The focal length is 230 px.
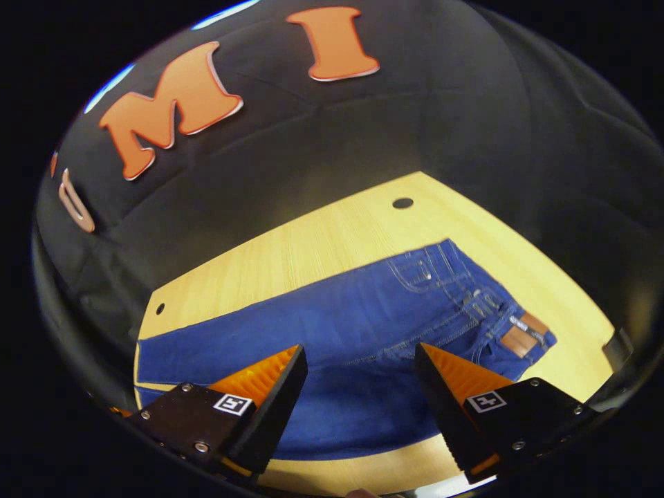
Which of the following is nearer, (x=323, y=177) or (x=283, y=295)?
(x=283, y=295)

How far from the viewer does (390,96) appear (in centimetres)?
41.5

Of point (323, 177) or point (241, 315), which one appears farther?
point (323, 177)

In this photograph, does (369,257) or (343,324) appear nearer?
(343,324)

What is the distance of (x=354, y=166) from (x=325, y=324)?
45.9 cm

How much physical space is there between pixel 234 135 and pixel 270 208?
10.16 inches

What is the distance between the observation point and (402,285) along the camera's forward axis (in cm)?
34.6

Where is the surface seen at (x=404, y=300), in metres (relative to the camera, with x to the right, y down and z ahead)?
(0.111, 0.091, 0.322)

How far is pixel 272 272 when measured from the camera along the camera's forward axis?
51.0 cm

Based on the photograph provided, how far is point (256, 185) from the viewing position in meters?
0.54

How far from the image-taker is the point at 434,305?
292mm

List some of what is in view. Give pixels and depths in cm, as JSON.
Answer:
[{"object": "waist", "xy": [513, 333], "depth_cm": 18.3}, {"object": "wooden table", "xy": [326, 249], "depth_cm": 50.9}, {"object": "jeans", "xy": [326, 333], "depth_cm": 32.6}]

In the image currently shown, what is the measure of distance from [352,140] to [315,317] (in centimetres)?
47.3

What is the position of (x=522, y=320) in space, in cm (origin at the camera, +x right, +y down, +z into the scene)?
(23.4, 10.1, 18.6)

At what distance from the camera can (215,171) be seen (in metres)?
0.47

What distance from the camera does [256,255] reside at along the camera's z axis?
59.3cm

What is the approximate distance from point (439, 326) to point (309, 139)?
1.690ft

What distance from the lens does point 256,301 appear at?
17.77 inches
